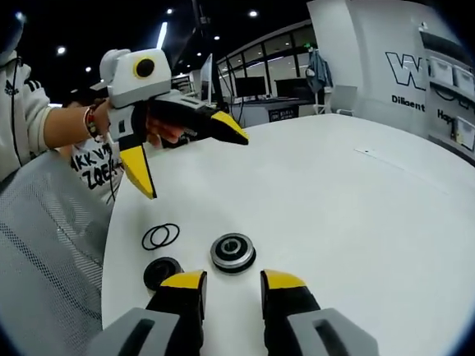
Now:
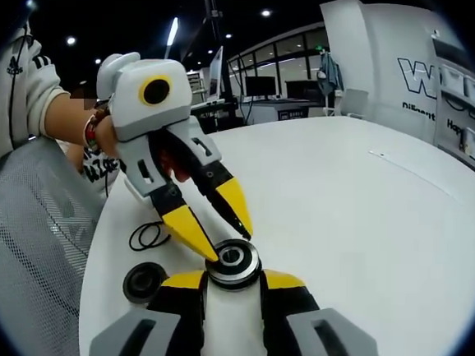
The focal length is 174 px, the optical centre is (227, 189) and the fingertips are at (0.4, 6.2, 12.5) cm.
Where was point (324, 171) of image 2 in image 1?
[311, 171]
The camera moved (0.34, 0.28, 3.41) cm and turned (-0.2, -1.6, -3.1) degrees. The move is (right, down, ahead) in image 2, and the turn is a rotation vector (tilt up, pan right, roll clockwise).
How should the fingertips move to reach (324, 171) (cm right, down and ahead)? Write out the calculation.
Match in image 1: (311, 171)
Lens distortion: too large to triangulate
Estimated depth ≈ 25.8 cm
Right of the camera ≈ 16.1 cm
Down from the camera ≈ -3.0 cm
From the fingertips = (right, down, depth) - fingertips = (16.1, -3.0, 25.8) - (0.4, 6.2, 12.5) = (15.7, -9.2, 13.3) cm
Between the fingers? no
